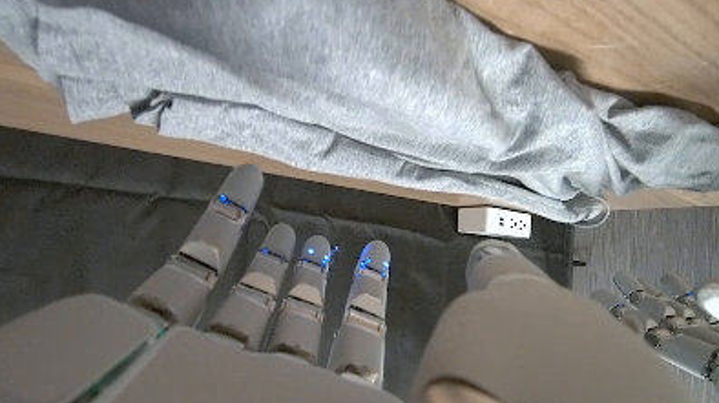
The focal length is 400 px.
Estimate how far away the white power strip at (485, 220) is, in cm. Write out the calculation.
True size ≈ 14.8 cm
Edges: (458, 217), (530, 226)
Size in the image = √((530 − 458)² + (226 − 217)²) = 73 px
Distance = focal length × true size ÷ size in the image = 400 × 14.8 ÷ 73 = 81.1 cm
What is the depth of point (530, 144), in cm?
25.1
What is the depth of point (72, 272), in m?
0.465
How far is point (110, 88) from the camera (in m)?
0.267
